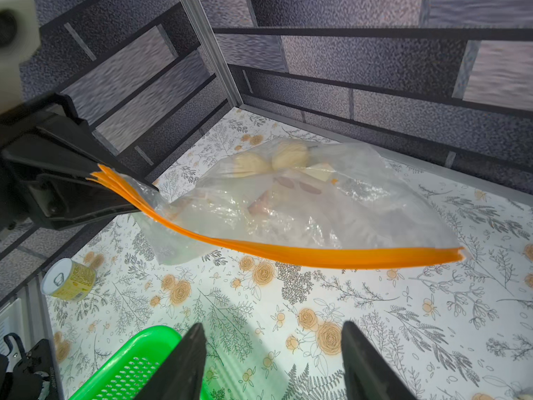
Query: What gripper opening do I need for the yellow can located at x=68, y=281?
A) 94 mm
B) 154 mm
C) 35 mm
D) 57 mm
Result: A
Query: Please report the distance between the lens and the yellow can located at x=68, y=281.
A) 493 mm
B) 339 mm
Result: A
